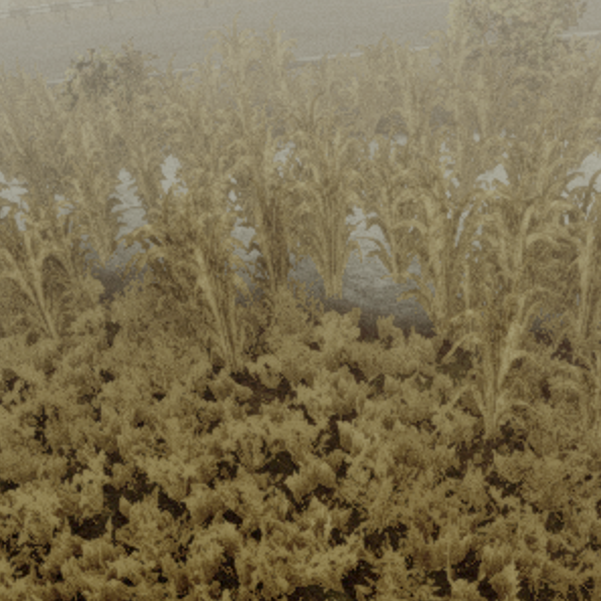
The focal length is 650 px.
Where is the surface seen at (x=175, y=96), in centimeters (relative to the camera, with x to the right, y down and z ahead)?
(-229, -363, 1133)

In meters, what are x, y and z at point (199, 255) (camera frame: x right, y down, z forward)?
(-1.04, -0.44, 6.34)

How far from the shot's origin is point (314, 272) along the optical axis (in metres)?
9.06

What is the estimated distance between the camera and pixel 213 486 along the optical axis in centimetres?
611

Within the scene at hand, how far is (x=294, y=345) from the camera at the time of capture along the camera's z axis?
23.6 feet

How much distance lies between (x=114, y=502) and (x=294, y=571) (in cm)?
198

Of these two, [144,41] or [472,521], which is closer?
[472,521]

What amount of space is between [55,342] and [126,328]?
2.90ft

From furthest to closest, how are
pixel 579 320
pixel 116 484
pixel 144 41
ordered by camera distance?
pixel 144 41 → pixel 579 320 → pixel 116 484

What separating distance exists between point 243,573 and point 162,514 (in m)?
0.92

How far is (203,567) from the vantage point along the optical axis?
5180 mm

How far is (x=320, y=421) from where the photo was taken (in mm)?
6010

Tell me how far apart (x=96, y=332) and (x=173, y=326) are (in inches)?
56.2

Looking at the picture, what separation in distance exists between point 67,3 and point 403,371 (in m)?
23.0

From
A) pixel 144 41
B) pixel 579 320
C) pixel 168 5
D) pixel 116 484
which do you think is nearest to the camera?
pixel 116 484

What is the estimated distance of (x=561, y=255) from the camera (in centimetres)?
743

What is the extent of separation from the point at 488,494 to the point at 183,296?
370cm

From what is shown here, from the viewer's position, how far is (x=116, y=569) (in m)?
5.20

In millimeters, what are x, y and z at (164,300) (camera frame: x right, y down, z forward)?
(-1730, 4, 7922)

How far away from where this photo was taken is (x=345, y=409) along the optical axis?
669cm

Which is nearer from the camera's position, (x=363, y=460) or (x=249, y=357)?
(x=363, y=460)

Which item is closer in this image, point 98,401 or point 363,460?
point 363,460

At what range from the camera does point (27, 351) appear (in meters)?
7.34
